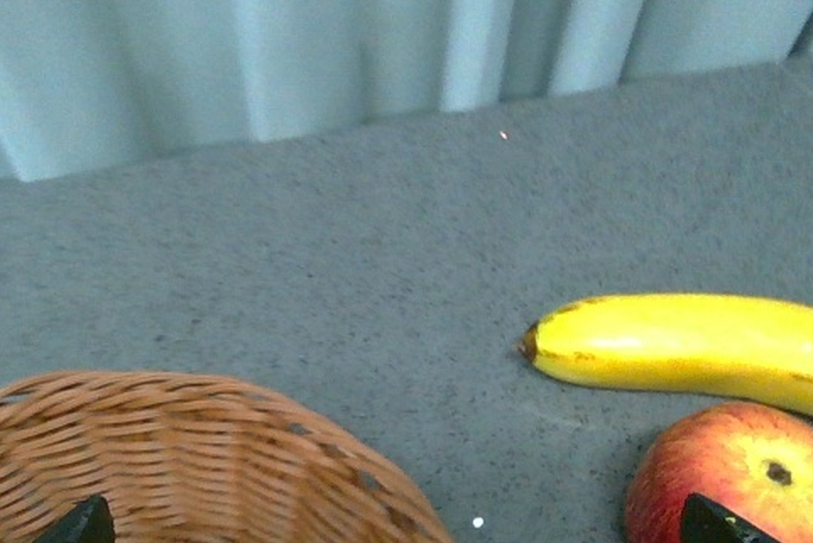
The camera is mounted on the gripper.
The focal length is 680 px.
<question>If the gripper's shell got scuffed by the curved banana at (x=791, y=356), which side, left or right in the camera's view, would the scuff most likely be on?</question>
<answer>Right</answer>
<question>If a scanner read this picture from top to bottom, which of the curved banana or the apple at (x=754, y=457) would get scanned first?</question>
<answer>The curved banana</answer>
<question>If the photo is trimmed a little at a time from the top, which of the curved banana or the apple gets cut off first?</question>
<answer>The curved banana</answer>
